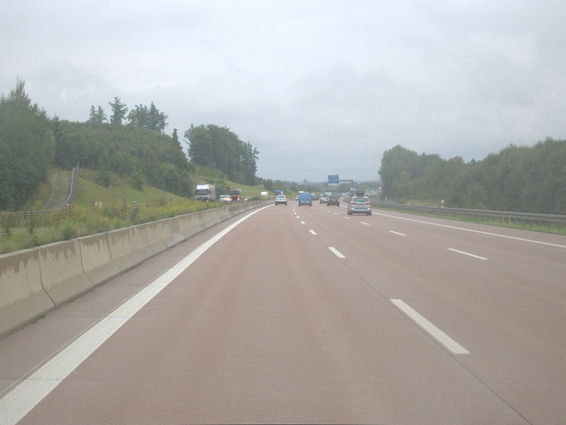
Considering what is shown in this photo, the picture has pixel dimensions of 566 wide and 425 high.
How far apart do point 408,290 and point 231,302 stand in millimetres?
3753

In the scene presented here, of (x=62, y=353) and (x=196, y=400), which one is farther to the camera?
(x=62, y=353)

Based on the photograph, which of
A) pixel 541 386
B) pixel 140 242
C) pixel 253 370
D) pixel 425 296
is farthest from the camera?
pixel 140 242

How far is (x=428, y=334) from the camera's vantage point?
13559 millimetres

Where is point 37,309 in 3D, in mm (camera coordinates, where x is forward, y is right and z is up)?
(14134, -2866, -1125)

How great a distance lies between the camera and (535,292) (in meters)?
19.5

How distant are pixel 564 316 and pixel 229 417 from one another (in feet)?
27.3

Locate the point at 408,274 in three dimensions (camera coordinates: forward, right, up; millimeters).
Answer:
(23430, 2429, -1193)

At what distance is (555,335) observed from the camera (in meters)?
13.5

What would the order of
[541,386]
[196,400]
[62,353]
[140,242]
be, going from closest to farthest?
1. [196,400]
2. [541,386]
3. [62,353]
4. [140,242]

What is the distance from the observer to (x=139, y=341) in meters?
12.6

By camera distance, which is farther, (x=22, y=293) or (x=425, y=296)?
(x=425, y=296)

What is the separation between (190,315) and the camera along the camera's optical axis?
49.8 ft

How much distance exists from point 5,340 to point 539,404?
5570mm

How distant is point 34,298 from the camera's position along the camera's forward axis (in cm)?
1433

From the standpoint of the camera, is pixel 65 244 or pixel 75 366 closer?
pixel 75 366

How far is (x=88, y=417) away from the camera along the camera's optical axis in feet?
27.2

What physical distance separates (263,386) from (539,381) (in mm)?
2348

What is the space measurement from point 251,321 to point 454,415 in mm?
6229

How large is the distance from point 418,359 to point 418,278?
11044 mm

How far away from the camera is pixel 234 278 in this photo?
858 inches

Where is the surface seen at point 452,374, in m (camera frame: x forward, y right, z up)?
(10.47, 1.46, -1.38)

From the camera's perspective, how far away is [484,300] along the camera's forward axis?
1789 cm
